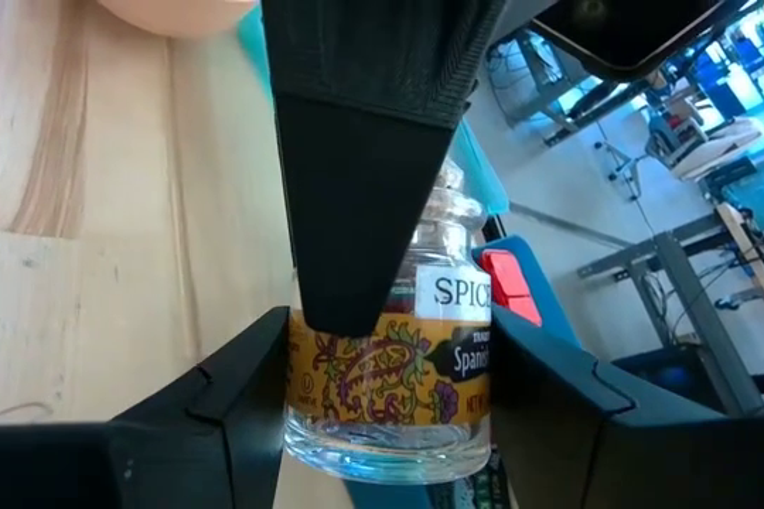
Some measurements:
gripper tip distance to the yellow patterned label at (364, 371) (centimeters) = 3.1
